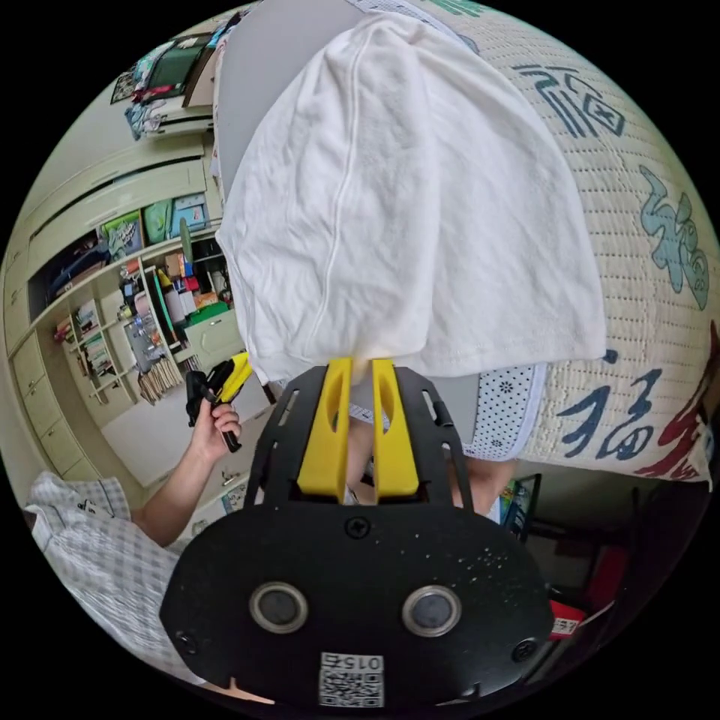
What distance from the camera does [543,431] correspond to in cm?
20.9
